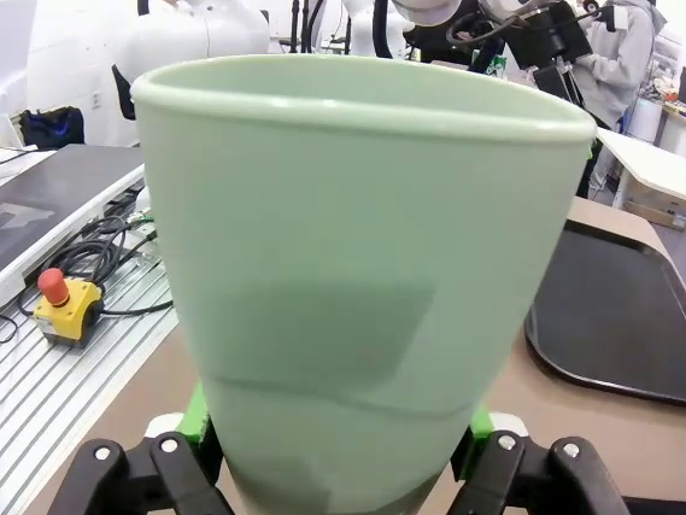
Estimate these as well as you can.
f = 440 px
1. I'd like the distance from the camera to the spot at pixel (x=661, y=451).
About 286 mm.
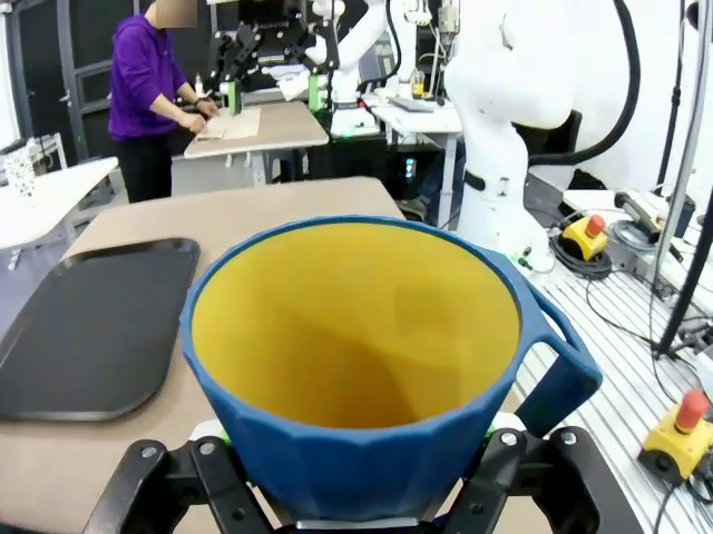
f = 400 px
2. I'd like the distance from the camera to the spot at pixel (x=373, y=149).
About 1721 mm.
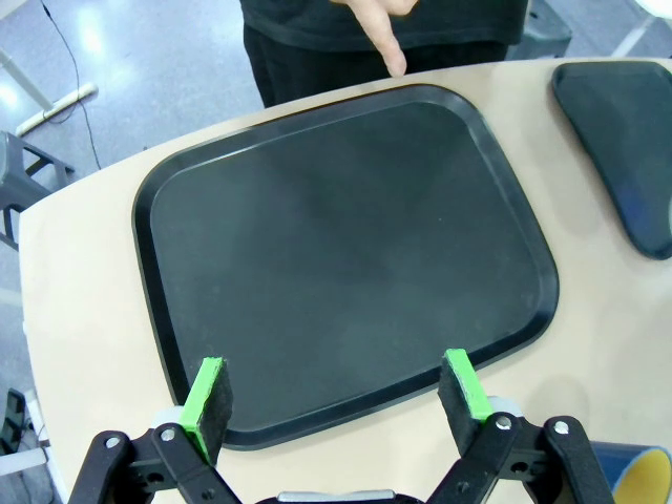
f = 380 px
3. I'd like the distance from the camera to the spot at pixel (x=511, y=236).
About 321 mm.
